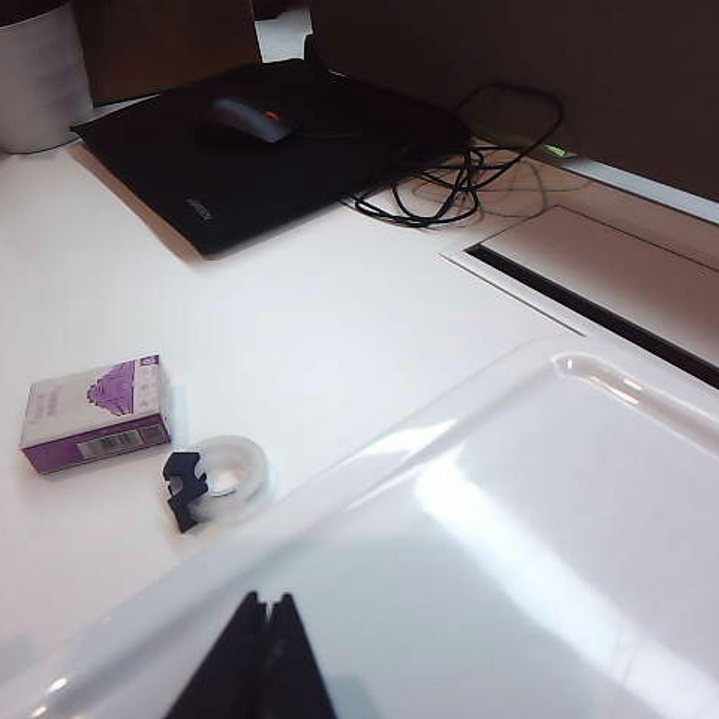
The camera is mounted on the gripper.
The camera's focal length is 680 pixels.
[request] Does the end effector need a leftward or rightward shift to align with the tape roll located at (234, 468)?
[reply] left
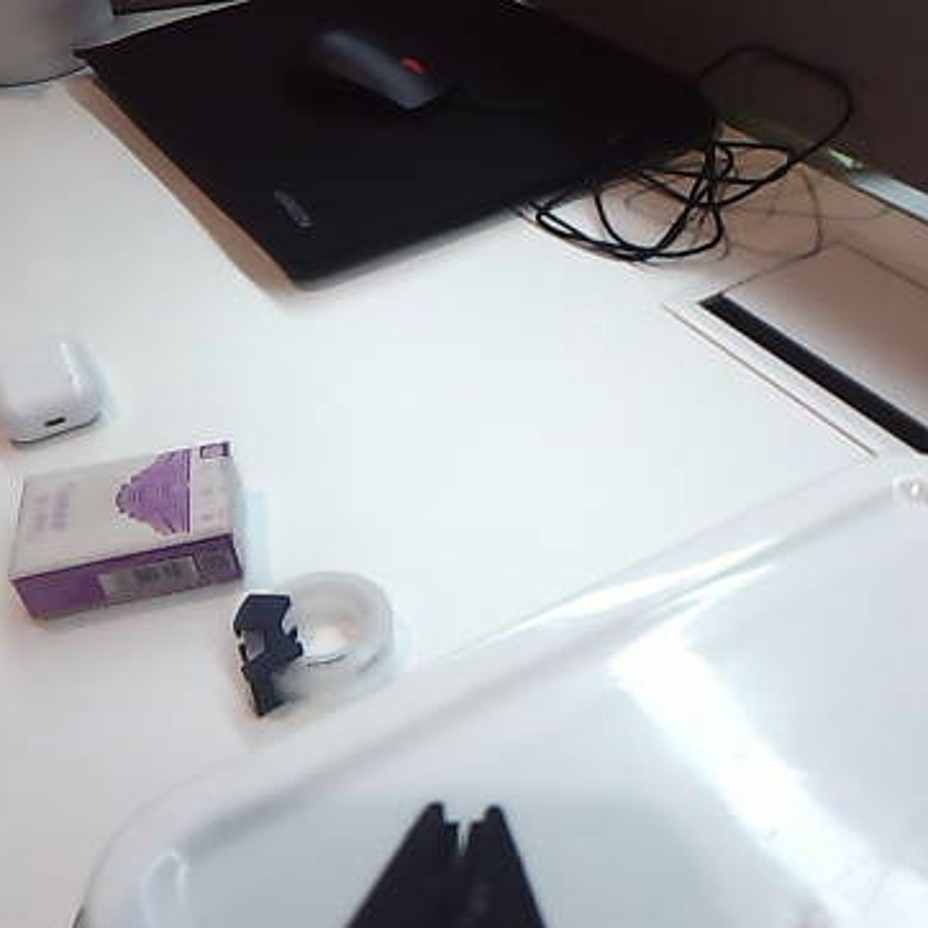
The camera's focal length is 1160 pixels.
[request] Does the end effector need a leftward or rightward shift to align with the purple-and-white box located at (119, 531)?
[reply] left
